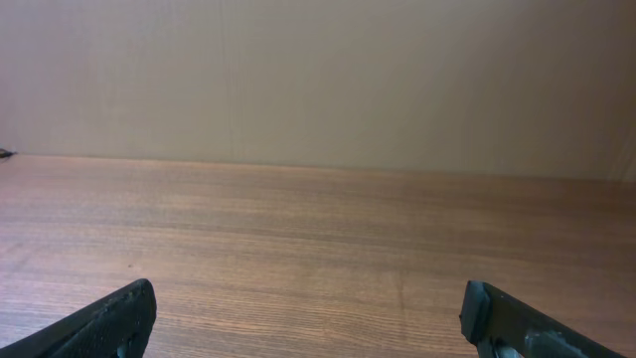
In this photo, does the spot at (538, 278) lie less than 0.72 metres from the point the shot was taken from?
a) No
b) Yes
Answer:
b) Yes
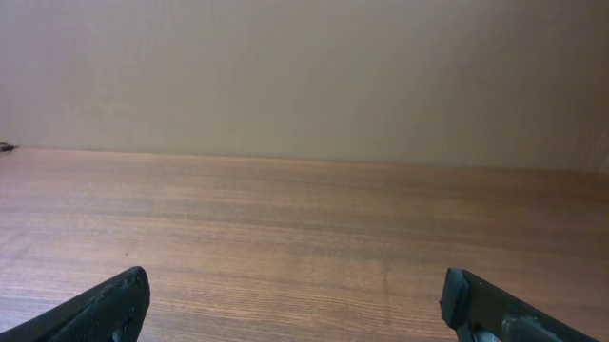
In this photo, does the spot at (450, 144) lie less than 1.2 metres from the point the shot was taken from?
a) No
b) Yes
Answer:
b) Yes
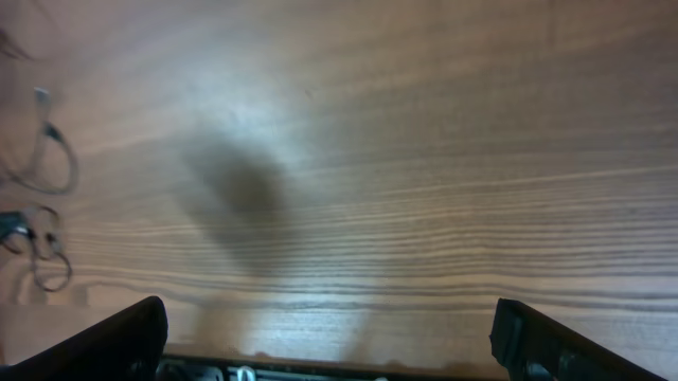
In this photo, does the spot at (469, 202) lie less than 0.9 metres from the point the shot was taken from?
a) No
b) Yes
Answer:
b) Yes
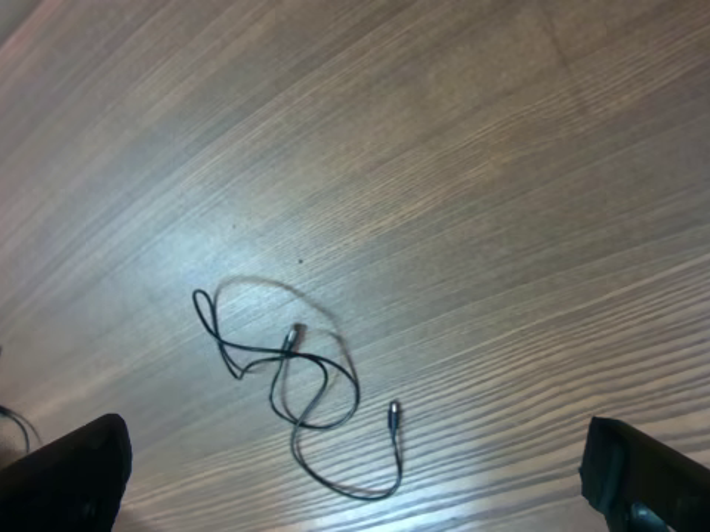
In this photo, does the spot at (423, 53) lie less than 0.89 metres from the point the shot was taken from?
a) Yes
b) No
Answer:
a) Yes
